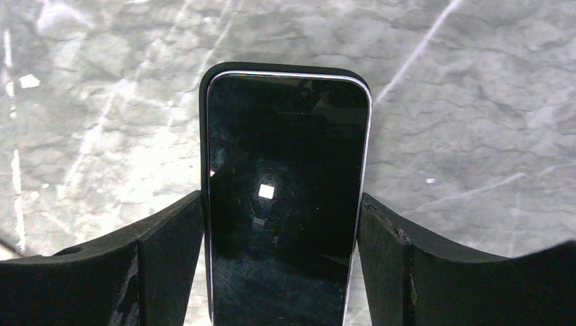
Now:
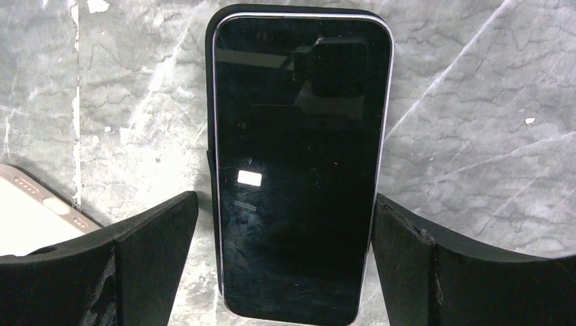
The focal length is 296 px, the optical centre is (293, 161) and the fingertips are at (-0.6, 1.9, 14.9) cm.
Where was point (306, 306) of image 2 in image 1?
out of view
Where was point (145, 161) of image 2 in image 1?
[80, 214]
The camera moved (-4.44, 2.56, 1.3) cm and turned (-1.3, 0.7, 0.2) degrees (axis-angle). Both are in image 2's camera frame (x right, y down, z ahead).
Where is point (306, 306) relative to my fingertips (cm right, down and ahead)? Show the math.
In image 1: out of view, so can't triangulate
Depth by eye ≈ 15.1 cm
Right of the camera = (x − centre x) × depth / focal length = (306 − 293) × 15.1 / 296 = 0.7 cm
Down from the camera = (y − centre y) × depth / focal length = (306 − 161) × 15.1 / 296 = 7.4 cm
From the fingertips = (right, down, depth) − fingertips = (0.7, 7.4, 15.1) − (-0.6, 1.9, 14.9) = (1.3, 5.5, 0.2) cm
Between the fingers? no
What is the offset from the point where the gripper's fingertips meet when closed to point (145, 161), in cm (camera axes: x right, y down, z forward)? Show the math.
In image 1: (80, 214)
Lens distortion: small
With the camera's turn undone = (80, 214) rotated by (1.3, -0.7, -0.2) degrees = (75, 208)
Shift in x = 75 − 145 = -70 px
Pixels from centre = 75 − 293 = -218 px
Depth = (focal length × move right − pixels from centre × move ahead) / shift = (296 × (-4.44) − (-218) × 1.3) / (-70) = (-1314.24 − (-283.4)) / (-70) = -1030.84 / (-70) = 14.7 cm
Right of the camera = (x − centre x) × depth / focal length = (145 − 293) × 14.7 / 296 = -7.3 cm
Down from the camera = (y − centre y) × depth / focal length = (161 − 161) × 14.7 / 296 = 0.0 cm
From the fingertips = (right, down, depth) − fingertips = (-7.3, 0.0, 14.7) − (-0.6, 1.9, 14.9) = (-6.7, -1.9, -0.2) cm
Between the fingers? no
